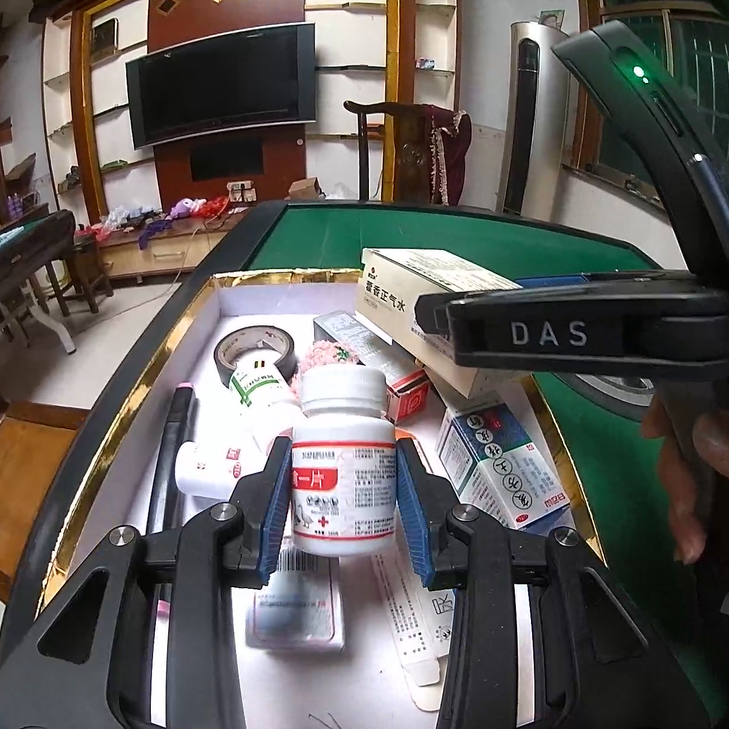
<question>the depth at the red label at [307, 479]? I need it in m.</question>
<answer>approximately 0.099 metres</answer>
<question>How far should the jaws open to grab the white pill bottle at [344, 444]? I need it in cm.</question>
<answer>approximately 3.1 centimetres</answer>
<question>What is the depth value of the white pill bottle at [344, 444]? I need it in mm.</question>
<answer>approximately 98 millimetres</answer>
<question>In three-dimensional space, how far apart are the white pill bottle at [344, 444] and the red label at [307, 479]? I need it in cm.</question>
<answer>approximately 1.6 centimetres</answer>
